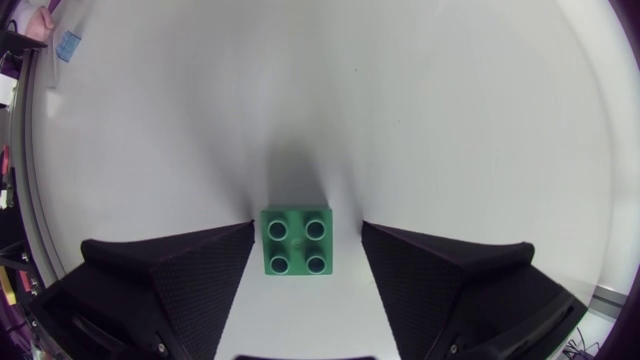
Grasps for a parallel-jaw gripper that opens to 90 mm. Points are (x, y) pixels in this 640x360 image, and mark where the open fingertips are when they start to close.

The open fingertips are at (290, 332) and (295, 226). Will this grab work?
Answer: No

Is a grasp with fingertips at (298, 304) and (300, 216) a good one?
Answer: No

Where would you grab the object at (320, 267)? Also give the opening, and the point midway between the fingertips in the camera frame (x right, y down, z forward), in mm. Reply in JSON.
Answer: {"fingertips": [[247, 235], [350, 234]], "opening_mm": 53, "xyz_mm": [-6, 34, 111]}

